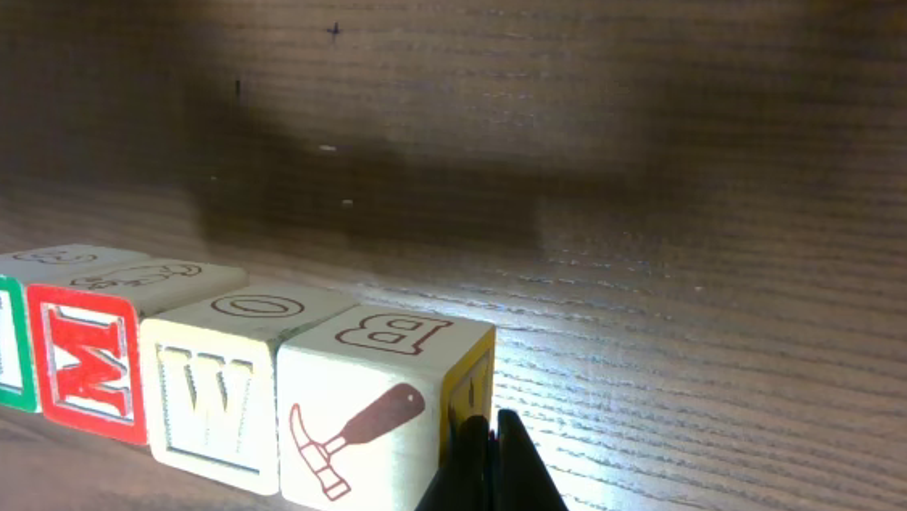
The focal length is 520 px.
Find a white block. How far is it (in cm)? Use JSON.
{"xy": [211, 340], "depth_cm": 9.3}
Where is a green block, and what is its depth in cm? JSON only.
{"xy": [0, 363], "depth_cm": 11.7}
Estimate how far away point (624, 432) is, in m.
0.152
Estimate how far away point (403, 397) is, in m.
0.083
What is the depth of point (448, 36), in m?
0.150
